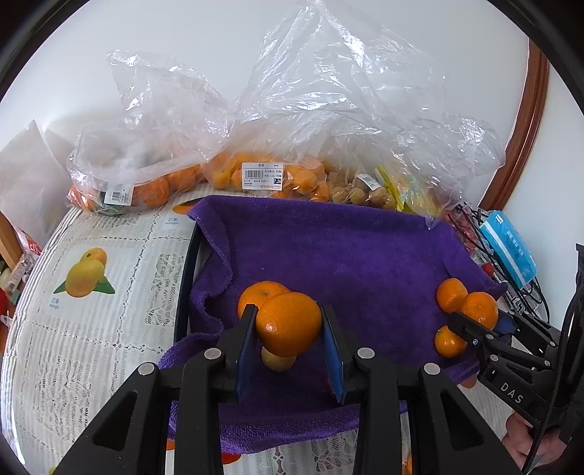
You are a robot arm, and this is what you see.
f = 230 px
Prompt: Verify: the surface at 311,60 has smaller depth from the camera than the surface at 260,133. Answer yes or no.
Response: Yes

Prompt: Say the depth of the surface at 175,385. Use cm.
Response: 6.2

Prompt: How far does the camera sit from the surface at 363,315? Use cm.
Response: 18.9

